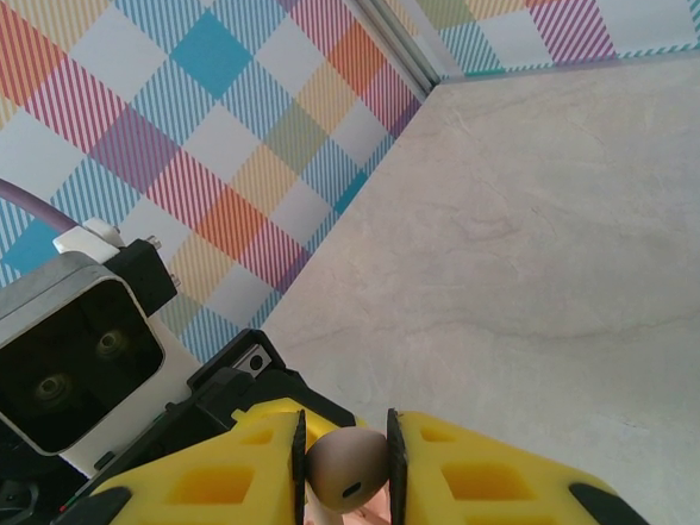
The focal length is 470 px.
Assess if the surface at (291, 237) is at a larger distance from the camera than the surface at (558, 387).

Yes.

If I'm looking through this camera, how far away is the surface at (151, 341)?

14.0 centimeters.

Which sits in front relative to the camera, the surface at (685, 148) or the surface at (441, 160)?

The surface at (685, 148).

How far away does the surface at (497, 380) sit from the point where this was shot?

42.7 centimeters.

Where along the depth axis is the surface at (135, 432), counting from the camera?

16.1 centimeters.

